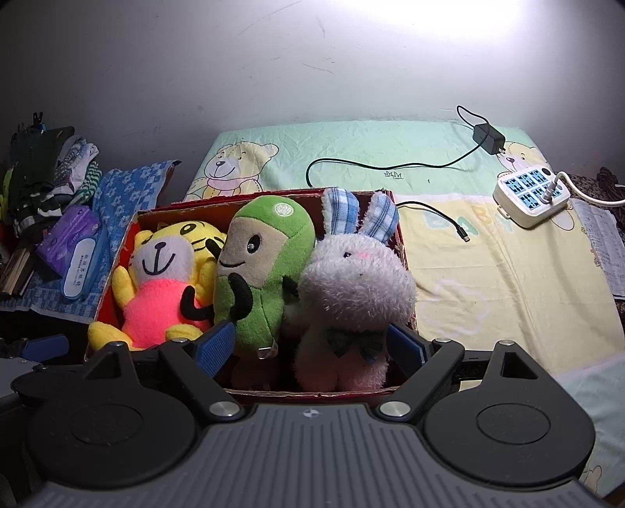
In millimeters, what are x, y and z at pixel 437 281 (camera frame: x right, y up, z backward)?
(164, -38, -358)

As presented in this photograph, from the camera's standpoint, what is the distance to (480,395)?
0.06 m

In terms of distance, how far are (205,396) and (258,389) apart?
0.19 meters

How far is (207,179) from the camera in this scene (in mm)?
537

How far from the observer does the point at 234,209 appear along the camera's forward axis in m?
0.30

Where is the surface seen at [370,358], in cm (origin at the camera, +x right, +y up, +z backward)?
(4.0, -7.3, -19.2)

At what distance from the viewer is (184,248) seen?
26.4 centimetres

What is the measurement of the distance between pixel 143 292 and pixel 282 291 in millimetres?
139

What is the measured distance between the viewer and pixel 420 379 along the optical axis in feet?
0.23

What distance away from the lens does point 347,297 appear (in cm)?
17.2

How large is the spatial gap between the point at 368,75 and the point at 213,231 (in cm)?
47.5

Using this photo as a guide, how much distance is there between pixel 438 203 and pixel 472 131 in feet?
0.93

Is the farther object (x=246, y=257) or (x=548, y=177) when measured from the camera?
(x=548, y=177)

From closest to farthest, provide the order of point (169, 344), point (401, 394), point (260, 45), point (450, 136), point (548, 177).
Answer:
1. point (401, 394)
2. point (169, 344)
3. point (548, 177)
4. point (260, 45)
5. point (450, 136)

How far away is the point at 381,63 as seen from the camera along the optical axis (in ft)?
1.64

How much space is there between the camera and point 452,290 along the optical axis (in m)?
0.35

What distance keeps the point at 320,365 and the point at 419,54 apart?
600 mm

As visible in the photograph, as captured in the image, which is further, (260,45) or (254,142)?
(254,142)

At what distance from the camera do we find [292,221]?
0.22 meters

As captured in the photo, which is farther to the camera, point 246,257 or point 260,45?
point 260,45

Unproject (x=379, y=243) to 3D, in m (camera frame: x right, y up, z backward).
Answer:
(0.048, 0.007, -0.206)

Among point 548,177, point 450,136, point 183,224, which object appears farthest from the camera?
point 450,136

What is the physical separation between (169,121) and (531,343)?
849 millimetres
